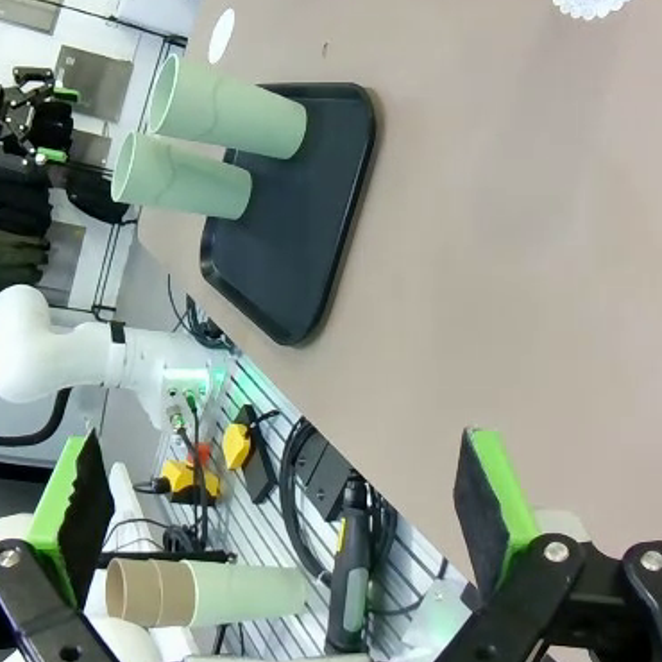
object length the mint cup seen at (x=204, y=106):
17.1 centimetres
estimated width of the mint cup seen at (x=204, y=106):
7.1 centimetres
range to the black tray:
71.1 centimetres
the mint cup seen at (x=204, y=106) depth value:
63.3 centimetres
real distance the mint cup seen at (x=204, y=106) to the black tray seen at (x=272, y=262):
18.6 centimetres
